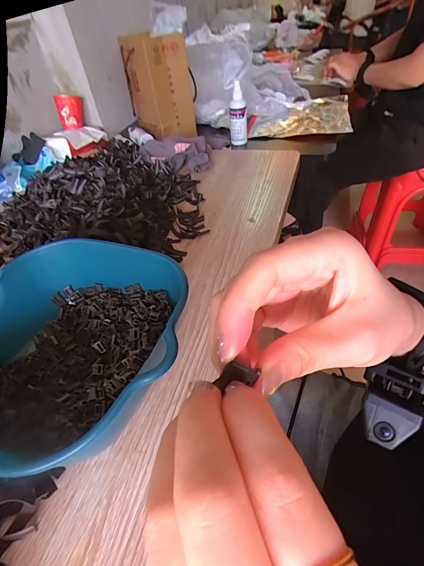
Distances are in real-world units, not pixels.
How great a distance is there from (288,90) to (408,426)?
3.454ft

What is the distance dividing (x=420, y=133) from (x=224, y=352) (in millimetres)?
1217

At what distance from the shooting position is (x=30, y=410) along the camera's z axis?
0.265 metres

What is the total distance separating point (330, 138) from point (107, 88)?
2.017ft

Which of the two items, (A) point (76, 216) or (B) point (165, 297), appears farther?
(A) point (76, 216)

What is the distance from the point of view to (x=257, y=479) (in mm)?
78

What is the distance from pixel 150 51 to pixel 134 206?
39.4cm

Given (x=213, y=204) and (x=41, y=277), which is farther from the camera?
(x=213, y=204)

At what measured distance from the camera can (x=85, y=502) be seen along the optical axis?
0.246m

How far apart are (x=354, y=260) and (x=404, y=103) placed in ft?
3.634

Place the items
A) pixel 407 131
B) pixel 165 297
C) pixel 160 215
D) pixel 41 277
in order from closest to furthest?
pixel 165 297, pixel 41 277, pixel 160 215, pixel 407 131

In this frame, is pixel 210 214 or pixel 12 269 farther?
pixel 210 214

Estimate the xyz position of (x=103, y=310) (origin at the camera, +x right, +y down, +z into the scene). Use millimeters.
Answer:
(-122, 31, 356)

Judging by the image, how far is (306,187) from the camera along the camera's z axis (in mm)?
1185

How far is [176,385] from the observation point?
0.310m

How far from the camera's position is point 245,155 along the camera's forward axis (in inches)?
26.89

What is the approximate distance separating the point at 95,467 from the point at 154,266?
0.610ft

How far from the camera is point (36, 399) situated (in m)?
0.281

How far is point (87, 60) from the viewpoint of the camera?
78.8 cm

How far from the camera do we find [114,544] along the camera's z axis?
22.6 centimetres

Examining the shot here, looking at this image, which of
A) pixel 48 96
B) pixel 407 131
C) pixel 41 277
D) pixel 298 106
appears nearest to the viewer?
pixel 41 277

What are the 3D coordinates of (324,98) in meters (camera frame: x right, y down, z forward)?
(0.329, -0.542, 0.935)

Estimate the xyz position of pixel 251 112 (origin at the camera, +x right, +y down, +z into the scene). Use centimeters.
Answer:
(10.5, -45.6, 85.2)
